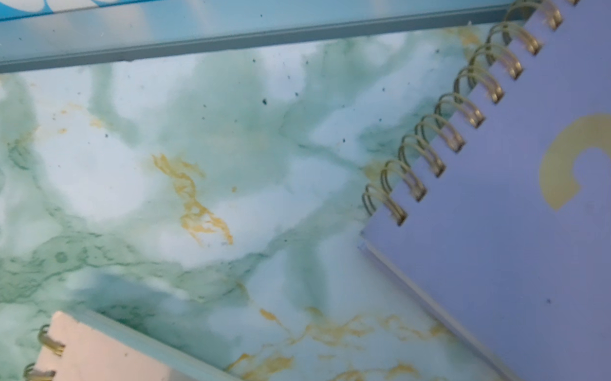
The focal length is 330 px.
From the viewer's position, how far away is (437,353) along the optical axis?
0.10m

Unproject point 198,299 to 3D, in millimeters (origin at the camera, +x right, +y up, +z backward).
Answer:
(-37, -35, -109)

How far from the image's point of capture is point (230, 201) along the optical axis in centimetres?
11.4

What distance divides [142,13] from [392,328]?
156 mm

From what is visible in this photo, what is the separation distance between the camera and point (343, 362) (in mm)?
100

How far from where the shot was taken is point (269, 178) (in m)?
0.11

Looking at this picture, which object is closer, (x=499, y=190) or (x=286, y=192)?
(x=499, y=190)

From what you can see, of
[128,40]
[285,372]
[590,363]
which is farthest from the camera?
[128,40]

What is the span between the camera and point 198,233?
114mm

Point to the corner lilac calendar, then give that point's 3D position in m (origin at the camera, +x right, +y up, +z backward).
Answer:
(591, 239), at (0.074, -0.012, -0.086)

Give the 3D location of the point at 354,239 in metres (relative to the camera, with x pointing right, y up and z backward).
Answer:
(0.016, -0.015, -0.106)

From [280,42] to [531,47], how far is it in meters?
0.08

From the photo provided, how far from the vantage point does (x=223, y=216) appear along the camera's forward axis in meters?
0.11

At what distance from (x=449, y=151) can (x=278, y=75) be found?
0.06 m

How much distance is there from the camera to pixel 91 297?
113 mm

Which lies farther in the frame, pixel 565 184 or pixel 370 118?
pixel 370 118

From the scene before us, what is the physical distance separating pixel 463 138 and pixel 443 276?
0.118ft

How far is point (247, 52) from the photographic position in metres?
0.12
